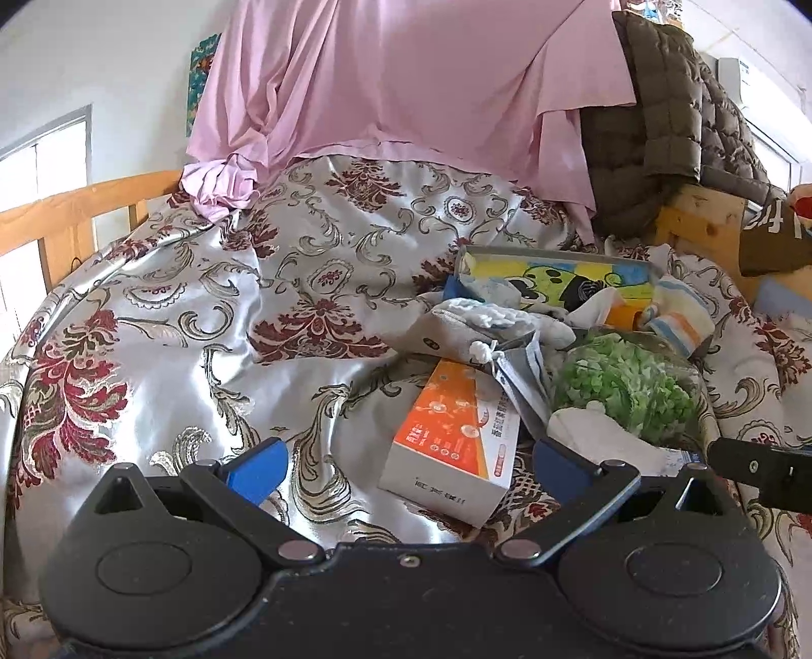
* **measured depth of the dark quilted jacket at (683, 131):** 52.8 centimetres.
* **the tissue box at (452, 454) ↔ the pink sheet at (472, 85) distance:** 108.4 centimetres.
* **width of the tissue box at (452, 454):** 7.5 centimetres.
* **which nearer the pink sheet at (472, 85) or the tissue box at (452, 454):** The tissue box.
* **viewer distance to the floral satin bedspread at (162, 358):** 24.4 centimetres.
